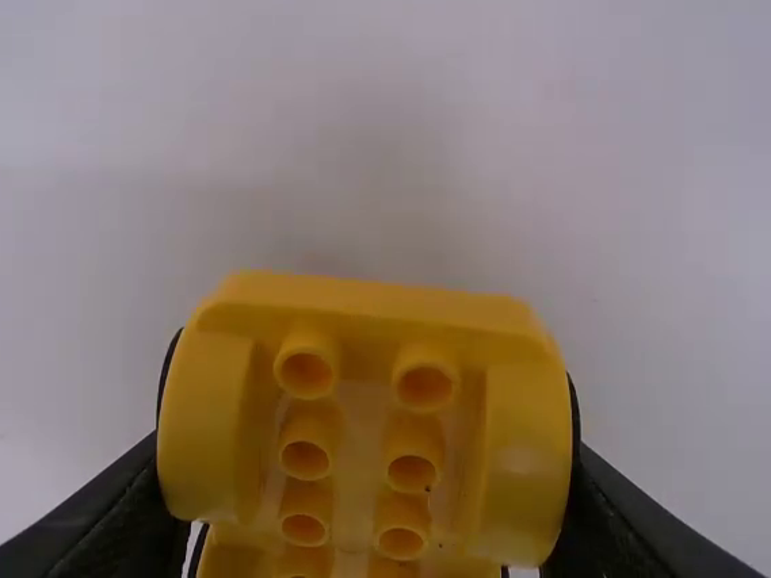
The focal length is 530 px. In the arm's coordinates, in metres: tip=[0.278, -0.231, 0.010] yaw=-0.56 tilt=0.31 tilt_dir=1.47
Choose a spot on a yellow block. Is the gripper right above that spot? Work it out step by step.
Yellow block: at (363, 404)
Going straight down, the gripper lands at: (351, 450)
Offset right in the picture: about 0.004 m
Offset up in the picture: about 0.018 m
Picture right, in the arm's axes = (cos(yaw), sin(yaw)) = (cos(-0.56), sin(-0.56)) = (0.847, -0.531)
Picture up, in the arm's axes = (-sin(yaw), cos(yaw)) = (0.531, 0.847)
Move = offset right * picture right + offset up * picture up = 0.004 * (0.847, -0.531) + 0.018 * (0.531, 0.847) = (0.013, 0.013) m
New position = tip + move = (0.278, -0.231) + (0.013, 0.013) = (0.291, -0.218) m
Length of the move = sqrt(0.013^2 + 0.013^2) = 0.018 m
Lined up (within 0.02 m)? 0.018 < 0.02, so yes
